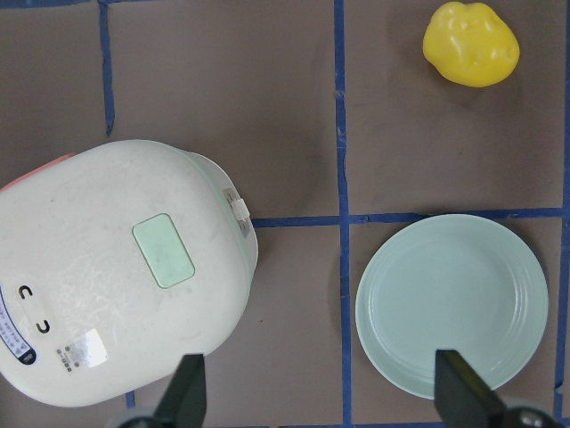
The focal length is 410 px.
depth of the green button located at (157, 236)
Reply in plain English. The green button located at (157, 236) lies at roughly 10.3 in from the camera.
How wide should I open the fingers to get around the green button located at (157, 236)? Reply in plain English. A gripper closing on the green button located at (157, 236) needs an opening of about 1.0 in.
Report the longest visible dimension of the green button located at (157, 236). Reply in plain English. The maximum extent of the green button located at (157, 236) is roughly 1.8 in.
